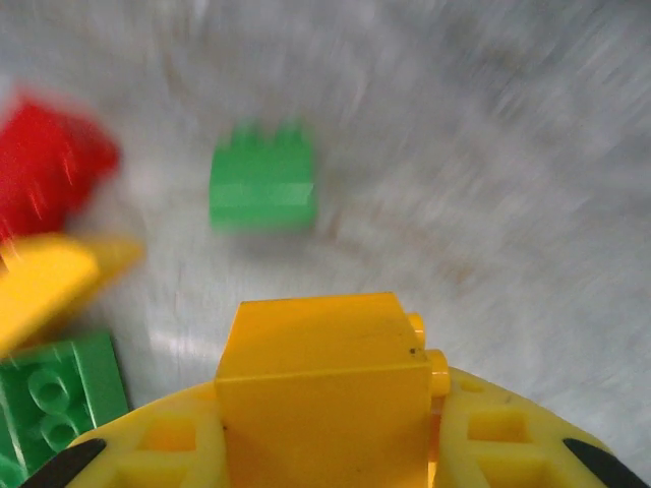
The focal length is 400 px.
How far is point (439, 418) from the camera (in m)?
0.073
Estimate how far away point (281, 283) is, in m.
0.154
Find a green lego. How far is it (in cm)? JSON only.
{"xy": [262, 175], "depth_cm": 12.2}
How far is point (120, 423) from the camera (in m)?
0.068
